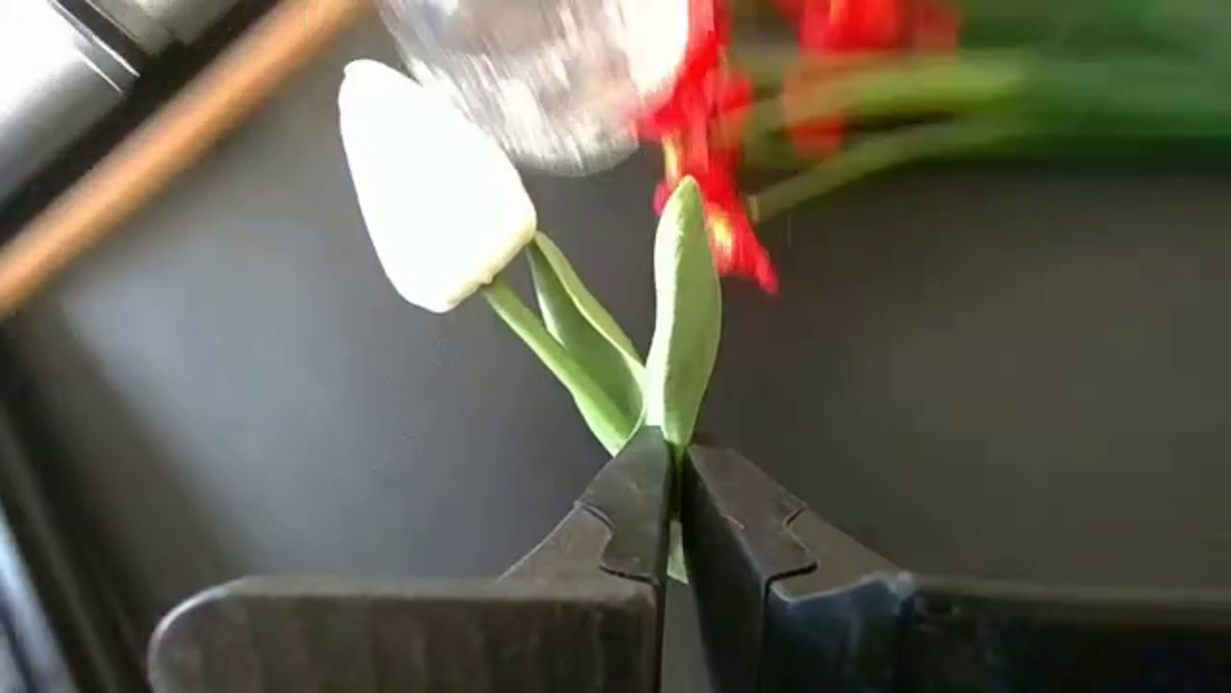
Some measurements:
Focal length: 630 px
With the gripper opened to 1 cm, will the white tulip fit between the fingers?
No.
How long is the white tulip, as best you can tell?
Approx. 4 cm.
